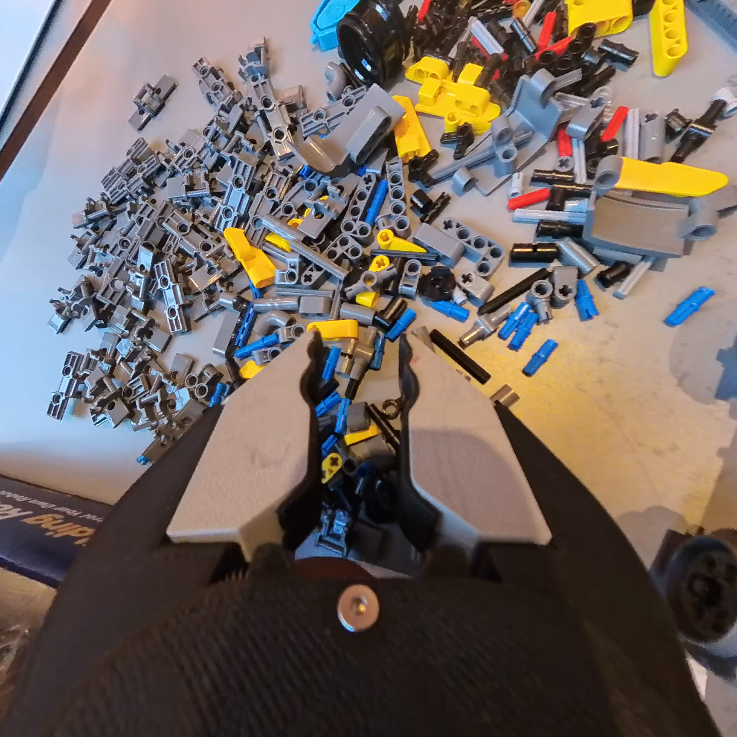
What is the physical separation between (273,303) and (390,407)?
0.076m

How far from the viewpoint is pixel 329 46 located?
187 millimetres

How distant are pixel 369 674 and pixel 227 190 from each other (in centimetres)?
20.4

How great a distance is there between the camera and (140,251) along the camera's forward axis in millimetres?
180

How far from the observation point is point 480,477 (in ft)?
0.244

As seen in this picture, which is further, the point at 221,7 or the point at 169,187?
the point at 221,7

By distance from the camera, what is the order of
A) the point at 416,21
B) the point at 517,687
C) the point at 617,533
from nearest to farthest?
the point at 517,687 → the point at 617,533 → the point at 416,21

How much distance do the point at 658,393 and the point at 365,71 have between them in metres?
0.199

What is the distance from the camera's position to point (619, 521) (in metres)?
0.127

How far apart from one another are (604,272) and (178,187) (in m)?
0.211

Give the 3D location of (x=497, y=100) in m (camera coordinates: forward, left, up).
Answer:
(0.159, -0.059, 0.123)

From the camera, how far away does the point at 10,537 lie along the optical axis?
0.419 feet

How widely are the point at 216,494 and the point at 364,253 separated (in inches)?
4.94

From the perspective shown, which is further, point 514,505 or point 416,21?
point 416,21

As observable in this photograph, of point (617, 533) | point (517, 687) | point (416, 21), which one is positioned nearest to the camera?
point (517, 687)

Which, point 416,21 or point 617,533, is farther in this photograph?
point 416,21

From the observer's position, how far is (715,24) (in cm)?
14.2

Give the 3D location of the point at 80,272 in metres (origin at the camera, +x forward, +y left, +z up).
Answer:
(0.209, 0.178, 0.059)

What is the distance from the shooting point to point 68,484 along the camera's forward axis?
0.616ft

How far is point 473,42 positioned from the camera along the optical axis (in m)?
0.164

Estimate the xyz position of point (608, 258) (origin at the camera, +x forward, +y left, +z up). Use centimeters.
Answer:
(13.7, -9.4, 4.3)

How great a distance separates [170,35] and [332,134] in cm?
16.1

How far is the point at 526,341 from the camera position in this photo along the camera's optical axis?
0.143 meters
